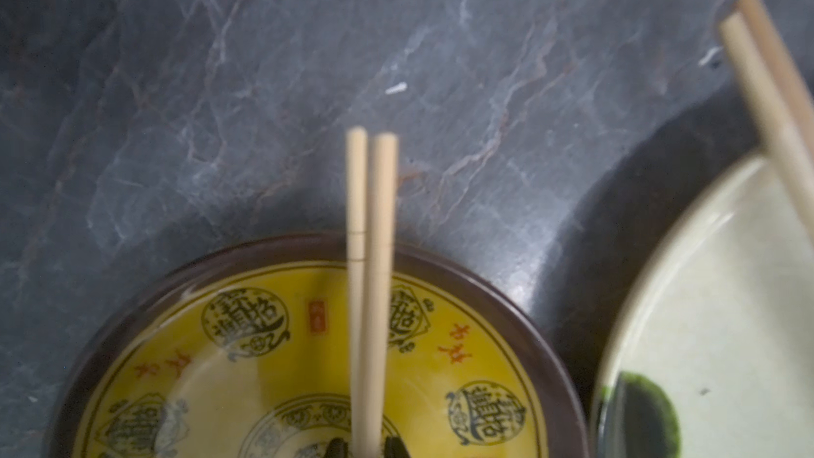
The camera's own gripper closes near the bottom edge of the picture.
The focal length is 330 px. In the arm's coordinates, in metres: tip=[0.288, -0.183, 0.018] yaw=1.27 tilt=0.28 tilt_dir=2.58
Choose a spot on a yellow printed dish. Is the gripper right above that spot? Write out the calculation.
Yellow printed dish: at (203, 411)
Where the gripper would land: (365, 450)
Gap right in the picture ≈ -0.047 m
Gap up in the picture ≈ 0.010 m
Picture right, in the arm's axes = (cos(yaw), sin(yaw)) = (cos(1.27), sin(1.27)) = (0.296, 0.955)
Picture up, in the arm's axes = (-sin(yaw), cos(yaw)) = (-0.955, 0.296)
Move = gap right × picture right + gap up × picture up = -0.047 × (0.296, 0.955) + 0.010 × (-0.955, 0.296) = (-0.023, -0.042) m
Goal = tip + move = (0.288, -0.183) + (-0.023, -0.042) = (0.265, -0.225) m
Length of the move = √((-0.023)² + (-0.042)²) = 0.048 m
Lined up (within 0.02 m)? 0.048 ≥ 0.02, so no
